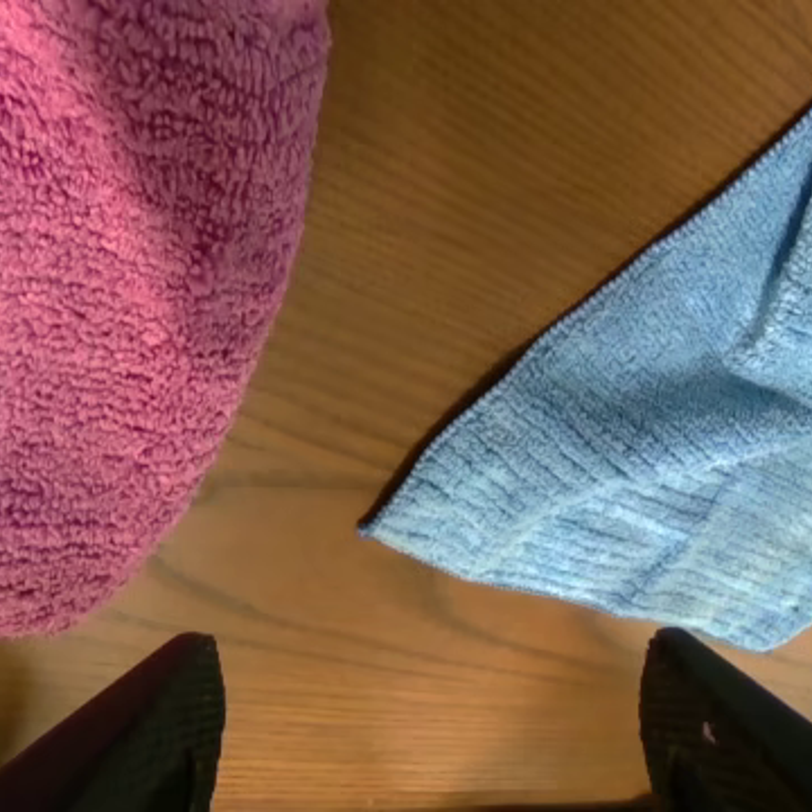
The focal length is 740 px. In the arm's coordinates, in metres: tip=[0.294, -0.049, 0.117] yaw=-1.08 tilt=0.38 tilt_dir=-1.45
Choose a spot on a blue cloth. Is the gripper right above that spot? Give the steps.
Blue cloth: pixel (655, 486)
Going straight down, the gripper lands at: (247, 279)
Gap right in the picture ≈ 0.150 m
Gap up in the picture ≈ -0.109 m
Picture right, in the arm's axes = (cos(yaw), sin(yaw)) = (cos(-1.08), sin(-1.08)) = (0.471, -0.882)
Picture up, in the arm's axes = (-sin(yaw), cos(yaw)) = (0.882, 0.471)
Move = gap right · picture right + gap up · picture up = 0.150 · (0.471, -0.882) + (-0.109) · (0.882, 0.471) = (-0.025, -0.184) m
Goal = tip + move = (0.294, -0.049) + (-0.025, -0.184) = (0.269, -0.233) m
Length of the move = √((-0.025)² + (-0.184)²) = 0.186 m
Lined up (within 0.02 m)? 0.186 ≥ 0.02, so no
